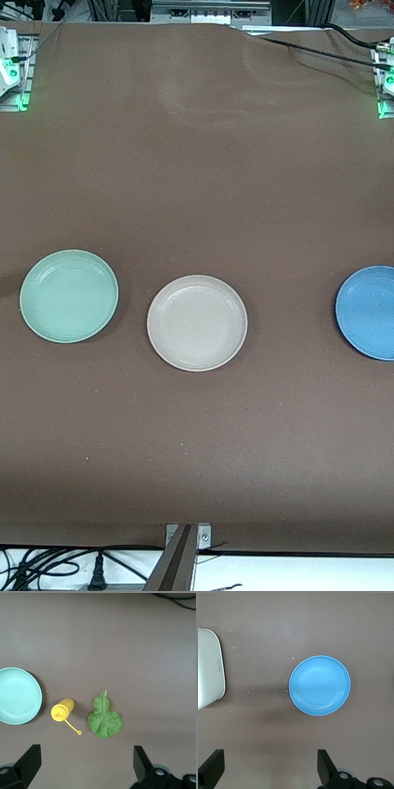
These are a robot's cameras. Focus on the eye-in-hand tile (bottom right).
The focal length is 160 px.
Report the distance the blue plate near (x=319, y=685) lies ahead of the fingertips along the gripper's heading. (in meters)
0.372
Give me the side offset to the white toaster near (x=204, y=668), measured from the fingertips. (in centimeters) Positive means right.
-18.6
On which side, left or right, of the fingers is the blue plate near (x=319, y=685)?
right
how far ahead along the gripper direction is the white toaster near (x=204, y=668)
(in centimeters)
24.8
